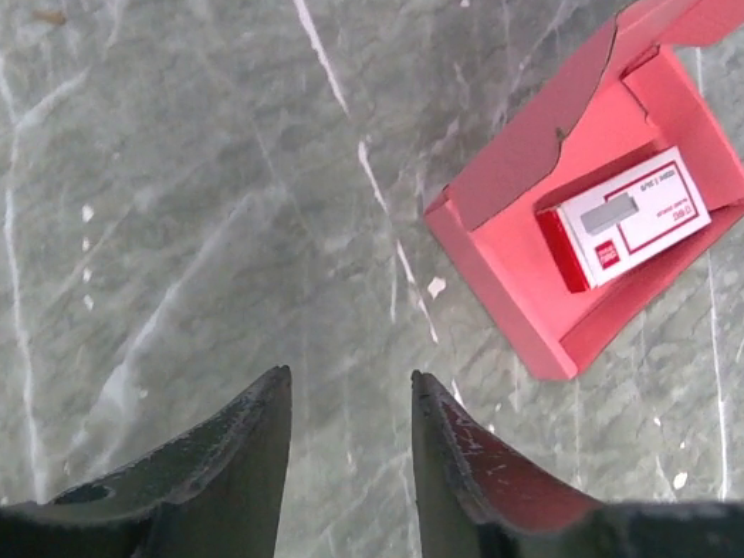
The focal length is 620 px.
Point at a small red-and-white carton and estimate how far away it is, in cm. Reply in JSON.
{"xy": [614, 226], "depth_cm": 25.0}
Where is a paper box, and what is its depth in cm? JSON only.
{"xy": [618, 110], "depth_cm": 27.6}
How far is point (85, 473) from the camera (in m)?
0.199
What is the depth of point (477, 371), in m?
0.245
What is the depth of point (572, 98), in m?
0.140
